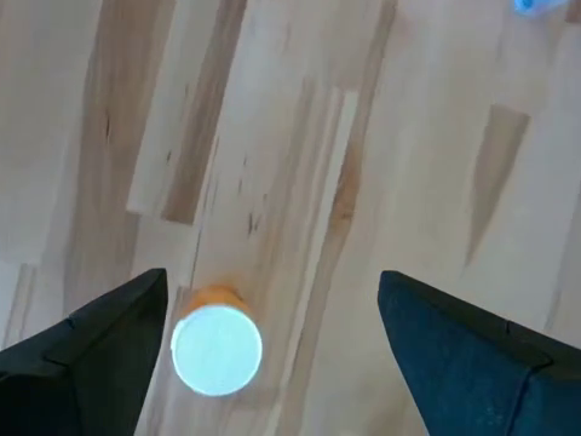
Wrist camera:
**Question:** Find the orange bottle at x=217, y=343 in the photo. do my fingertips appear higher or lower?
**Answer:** Higher

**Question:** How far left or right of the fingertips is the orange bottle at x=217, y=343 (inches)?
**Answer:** Left: 1.0 in

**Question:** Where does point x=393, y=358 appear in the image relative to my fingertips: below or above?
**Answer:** Below

